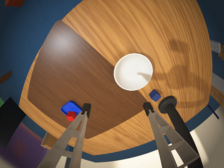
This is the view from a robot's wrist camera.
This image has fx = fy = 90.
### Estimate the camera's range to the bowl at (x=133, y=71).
Its depth is about 10.1 inches.

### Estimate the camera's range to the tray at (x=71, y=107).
Its depth is about 13.1 inches.

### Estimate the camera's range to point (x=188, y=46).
Its depth is about 8.2 inches.

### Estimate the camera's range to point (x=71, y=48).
Its depth is about 8.8 inches.

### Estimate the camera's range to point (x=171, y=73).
Its depth is about 10.3 inches.

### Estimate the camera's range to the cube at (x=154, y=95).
Its depth is about 10.7 inches.

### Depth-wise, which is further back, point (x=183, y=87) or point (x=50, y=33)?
Point (x=183, y=87) is the more distant one.

